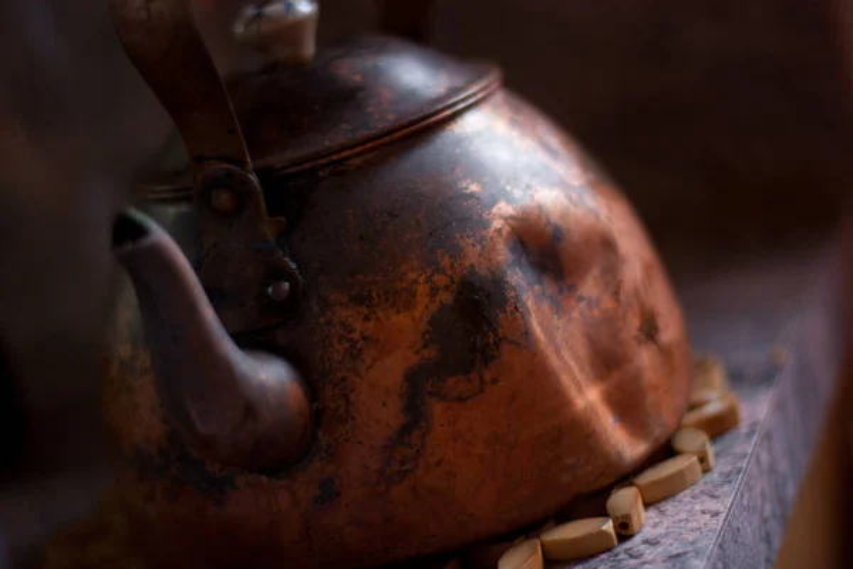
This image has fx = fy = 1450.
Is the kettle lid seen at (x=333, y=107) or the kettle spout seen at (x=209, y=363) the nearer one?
the kettle spout

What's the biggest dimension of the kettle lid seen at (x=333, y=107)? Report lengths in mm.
approx. 131 mm

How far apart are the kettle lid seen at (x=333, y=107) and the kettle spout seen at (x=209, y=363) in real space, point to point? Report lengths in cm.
approx. 11.7 cm

